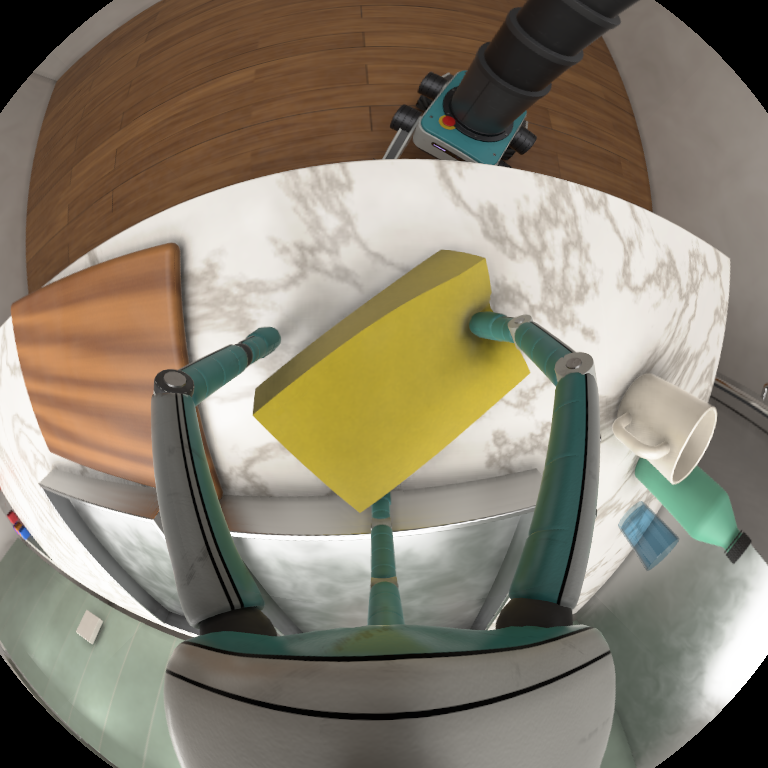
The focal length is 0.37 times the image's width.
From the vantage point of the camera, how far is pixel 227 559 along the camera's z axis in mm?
41

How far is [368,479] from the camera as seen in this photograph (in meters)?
0.154

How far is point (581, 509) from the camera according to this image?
43mm

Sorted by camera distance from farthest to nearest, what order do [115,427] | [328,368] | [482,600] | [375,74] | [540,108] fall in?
1. [540,108]
2. [375,74]
3. [482,600]
4. [115,427]
5. [328,368]

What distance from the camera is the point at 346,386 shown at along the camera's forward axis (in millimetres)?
131

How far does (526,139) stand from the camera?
0.532 meters

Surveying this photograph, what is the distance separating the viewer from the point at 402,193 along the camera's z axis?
14.6 centimetres

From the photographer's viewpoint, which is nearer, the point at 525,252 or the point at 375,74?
the point at 525,252

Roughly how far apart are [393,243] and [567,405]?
138 millimetres

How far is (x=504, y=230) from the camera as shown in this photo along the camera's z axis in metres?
0.157

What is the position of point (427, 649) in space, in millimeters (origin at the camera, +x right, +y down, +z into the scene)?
(4, 26, 19)

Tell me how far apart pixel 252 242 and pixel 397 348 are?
11.7 cm

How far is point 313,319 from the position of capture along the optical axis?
6.84 inches

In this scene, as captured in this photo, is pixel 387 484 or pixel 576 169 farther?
pixel 576 169

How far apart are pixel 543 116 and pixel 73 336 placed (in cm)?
164.3

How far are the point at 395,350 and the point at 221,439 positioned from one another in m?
0.167

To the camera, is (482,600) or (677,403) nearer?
(677,403)

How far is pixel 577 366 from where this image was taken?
0.075 metres

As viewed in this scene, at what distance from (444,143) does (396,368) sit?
0.716 m

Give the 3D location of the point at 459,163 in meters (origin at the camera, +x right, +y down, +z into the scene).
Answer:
(0.048, -0.141, 0.139)

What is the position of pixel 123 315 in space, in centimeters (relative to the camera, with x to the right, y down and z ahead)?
(-19.6, -5.1, 14.4)

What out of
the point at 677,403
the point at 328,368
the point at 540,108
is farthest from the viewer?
the point at 540,108

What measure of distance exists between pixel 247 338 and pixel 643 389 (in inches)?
12.69
